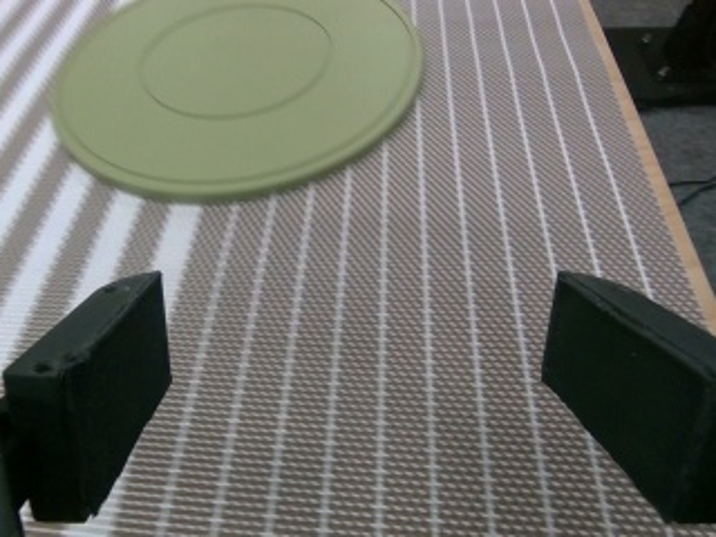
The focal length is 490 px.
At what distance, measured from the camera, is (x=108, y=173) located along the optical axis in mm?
170

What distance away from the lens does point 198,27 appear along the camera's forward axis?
222 mm

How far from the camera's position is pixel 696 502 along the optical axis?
0.068 m

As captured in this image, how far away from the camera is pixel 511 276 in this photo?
15.2 cm

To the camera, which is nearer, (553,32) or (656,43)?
(553,32)

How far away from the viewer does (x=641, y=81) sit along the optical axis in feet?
4.058

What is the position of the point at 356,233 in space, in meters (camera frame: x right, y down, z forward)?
(-0.001, -0.011, 0.161)

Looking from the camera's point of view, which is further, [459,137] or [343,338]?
[459,137]

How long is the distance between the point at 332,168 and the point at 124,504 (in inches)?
4.75

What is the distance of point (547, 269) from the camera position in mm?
154

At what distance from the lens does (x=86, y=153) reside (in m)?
0.176

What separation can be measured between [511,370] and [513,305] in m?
0.020

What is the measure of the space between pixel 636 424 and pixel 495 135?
13.4cm

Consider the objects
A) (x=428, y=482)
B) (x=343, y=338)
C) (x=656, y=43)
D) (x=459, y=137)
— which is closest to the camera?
(x=428, y=482)

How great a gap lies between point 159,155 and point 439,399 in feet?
0.427

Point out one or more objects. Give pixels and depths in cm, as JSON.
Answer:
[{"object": "plate", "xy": [236, 90], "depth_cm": 19.6}]

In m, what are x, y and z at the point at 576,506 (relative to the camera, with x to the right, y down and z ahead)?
(0.050, 0.055, 0.117)

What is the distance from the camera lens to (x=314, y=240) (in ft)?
0.523
